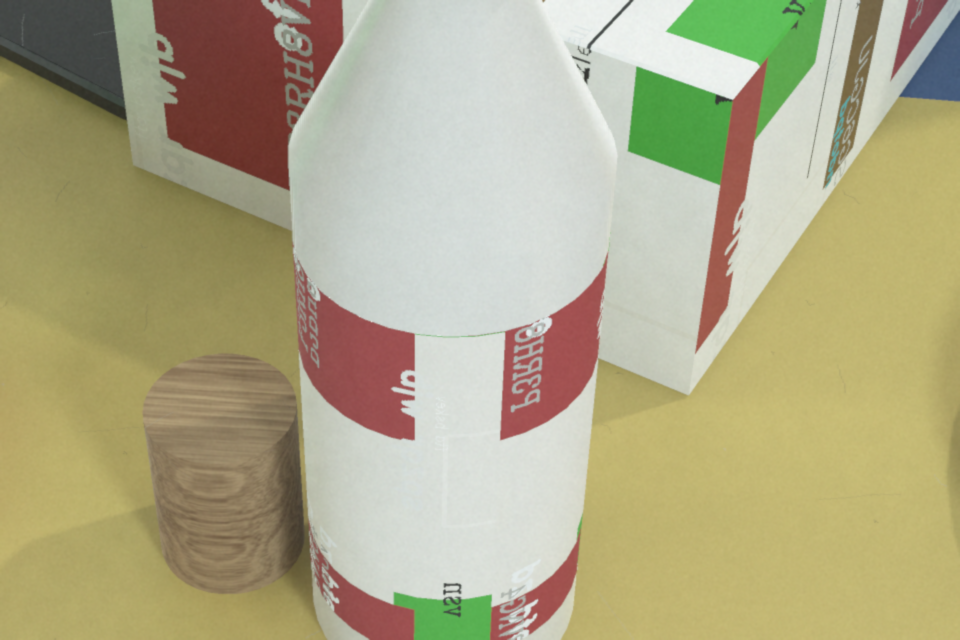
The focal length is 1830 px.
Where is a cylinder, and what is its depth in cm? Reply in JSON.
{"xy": [226, 472], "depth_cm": 41.2}
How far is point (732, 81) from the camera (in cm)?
43.0
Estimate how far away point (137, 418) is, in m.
0.48
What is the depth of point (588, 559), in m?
0.45
